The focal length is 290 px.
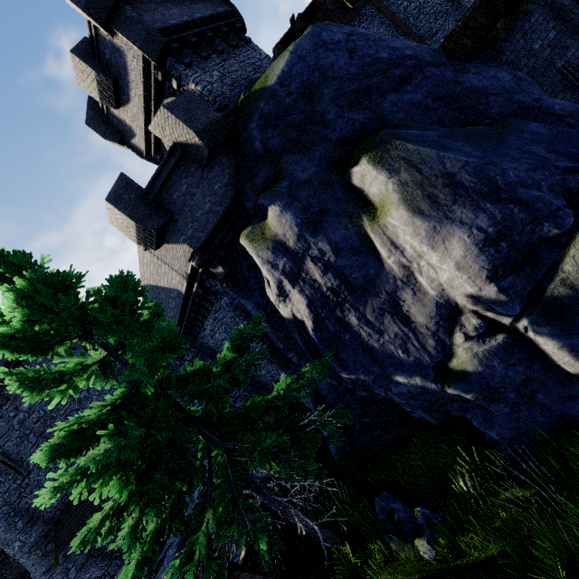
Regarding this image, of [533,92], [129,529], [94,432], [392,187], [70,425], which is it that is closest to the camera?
[129,529]

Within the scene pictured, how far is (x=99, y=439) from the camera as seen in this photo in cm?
527

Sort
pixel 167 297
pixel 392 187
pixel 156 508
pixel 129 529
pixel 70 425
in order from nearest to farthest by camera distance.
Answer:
pixel 156 508 → pixel 129 529 → pixel 70 425 → pixel 392 187 → pixel 167 297

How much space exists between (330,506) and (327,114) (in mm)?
10926

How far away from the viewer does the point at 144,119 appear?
12.6 meters

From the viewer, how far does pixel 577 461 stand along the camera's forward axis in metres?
4.46

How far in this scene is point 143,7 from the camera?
10453 mm

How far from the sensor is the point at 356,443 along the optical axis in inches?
360

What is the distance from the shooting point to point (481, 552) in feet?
14.4

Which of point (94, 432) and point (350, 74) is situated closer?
point (94, 432)

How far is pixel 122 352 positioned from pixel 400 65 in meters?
10.5

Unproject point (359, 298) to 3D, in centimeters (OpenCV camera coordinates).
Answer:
(168, 23, 696)

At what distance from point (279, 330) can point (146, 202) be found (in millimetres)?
6184

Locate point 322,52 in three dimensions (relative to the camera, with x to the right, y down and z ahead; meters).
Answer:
(0.98, -7.07, 8.62)

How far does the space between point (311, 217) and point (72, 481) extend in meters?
6.75

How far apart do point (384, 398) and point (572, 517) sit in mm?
4154

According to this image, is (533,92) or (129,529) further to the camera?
(533,92)

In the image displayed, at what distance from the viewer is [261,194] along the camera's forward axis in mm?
8211

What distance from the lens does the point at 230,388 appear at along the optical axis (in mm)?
5320

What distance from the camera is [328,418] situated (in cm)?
679

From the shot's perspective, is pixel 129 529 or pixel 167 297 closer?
pixel 129 529

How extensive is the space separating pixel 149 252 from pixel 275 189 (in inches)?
263

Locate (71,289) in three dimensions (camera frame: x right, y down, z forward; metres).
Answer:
(-4.54, -0.01, 6.04)
